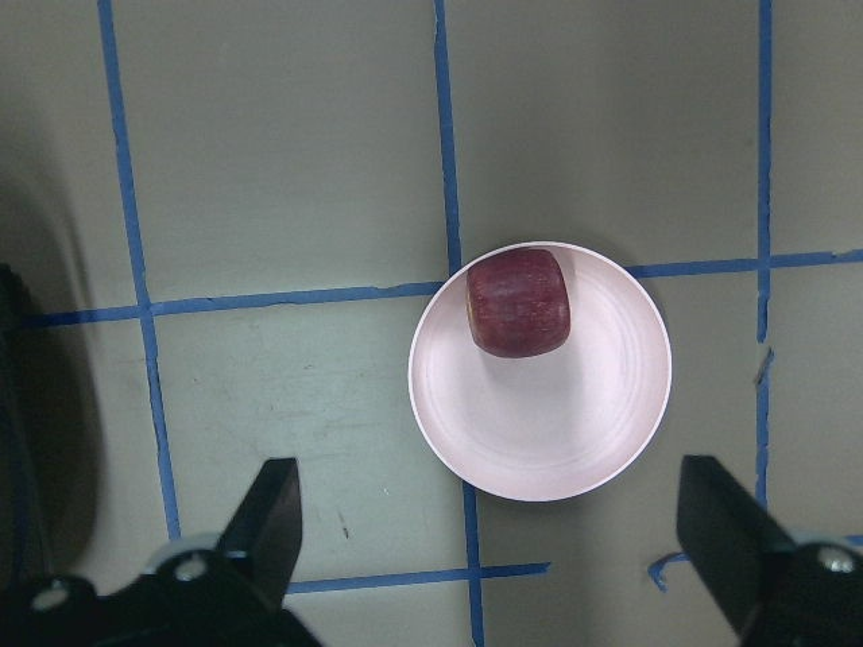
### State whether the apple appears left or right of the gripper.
right

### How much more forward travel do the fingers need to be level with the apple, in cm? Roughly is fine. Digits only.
25

